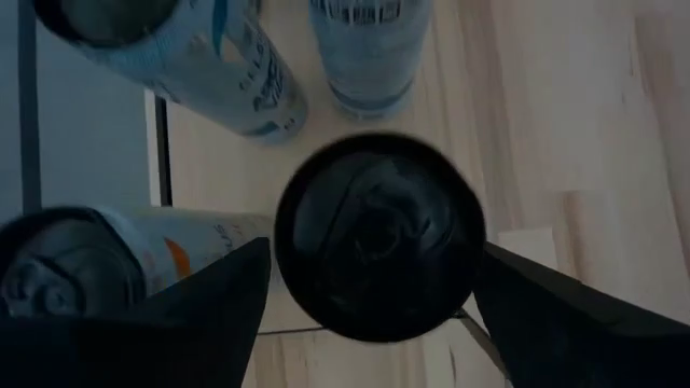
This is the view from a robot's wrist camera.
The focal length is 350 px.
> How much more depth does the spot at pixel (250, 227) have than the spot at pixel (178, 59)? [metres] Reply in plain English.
It's 0.072 meters farther away.
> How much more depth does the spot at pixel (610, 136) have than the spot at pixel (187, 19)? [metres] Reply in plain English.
It's 0.168 meters farther away.
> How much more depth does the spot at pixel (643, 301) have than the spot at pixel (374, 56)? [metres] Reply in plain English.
It's 0.116 meters farther away.
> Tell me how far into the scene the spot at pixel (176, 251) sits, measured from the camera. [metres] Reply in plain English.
The camera is 0.112 meters from the spot at pixel (176, 251).
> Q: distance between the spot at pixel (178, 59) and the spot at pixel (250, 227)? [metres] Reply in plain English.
Close to 0.096 meters.
